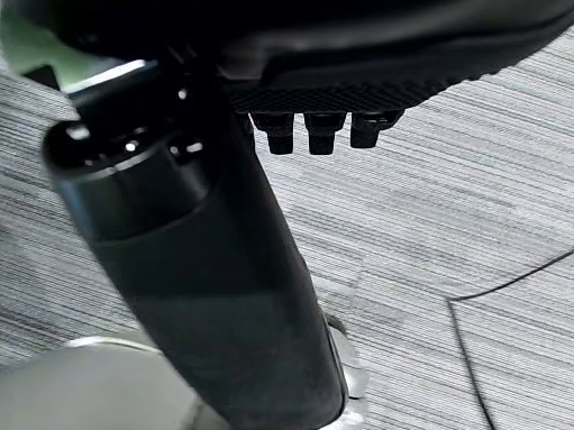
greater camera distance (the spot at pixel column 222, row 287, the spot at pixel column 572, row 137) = the spot at pixel column 572, row 137
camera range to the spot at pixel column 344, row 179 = 25 inches
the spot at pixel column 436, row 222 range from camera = 24 inches
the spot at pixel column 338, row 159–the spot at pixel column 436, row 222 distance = 9 inches
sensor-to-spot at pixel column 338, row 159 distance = 25 inches
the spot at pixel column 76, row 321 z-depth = 24 inches
